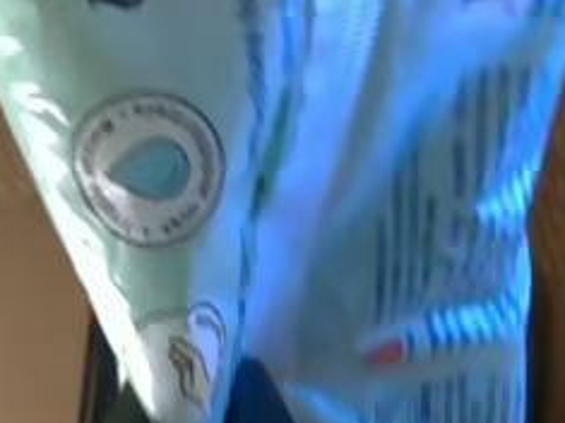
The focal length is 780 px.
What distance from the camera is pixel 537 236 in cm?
53.6

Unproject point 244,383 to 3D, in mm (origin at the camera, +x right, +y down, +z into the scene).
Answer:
(-4, 18, 85)

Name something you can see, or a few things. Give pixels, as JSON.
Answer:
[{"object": "pale green pouch", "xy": [308, 70]}]

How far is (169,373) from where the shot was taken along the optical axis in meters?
0.079

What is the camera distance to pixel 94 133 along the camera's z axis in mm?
77

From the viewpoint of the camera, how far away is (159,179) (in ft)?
0.258

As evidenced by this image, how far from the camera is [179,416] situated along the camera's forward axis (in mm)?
79

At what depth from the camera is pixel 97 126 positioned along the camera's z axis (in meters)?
0.077

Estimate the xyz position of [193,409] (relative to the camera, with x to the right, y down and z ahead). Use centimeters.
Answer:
(-0.9, 2.0, 8.0)

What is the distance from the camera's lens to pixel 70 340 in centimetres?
88.9

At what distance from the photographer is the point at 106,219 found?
0.256ft
